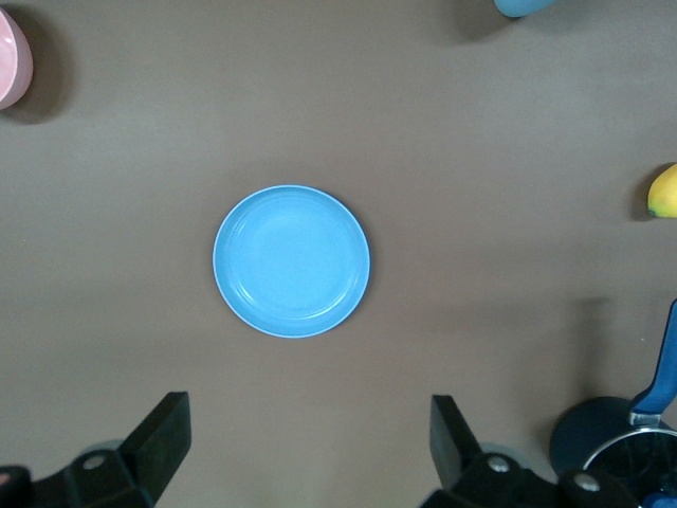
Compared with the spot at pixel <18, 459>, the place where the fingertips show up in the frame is higher.
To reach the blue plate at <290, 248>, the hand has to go left.
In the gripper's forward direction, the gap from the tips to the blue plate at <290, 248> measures 38 cm.
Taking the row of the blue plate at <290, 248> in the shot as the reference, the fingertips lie below it.
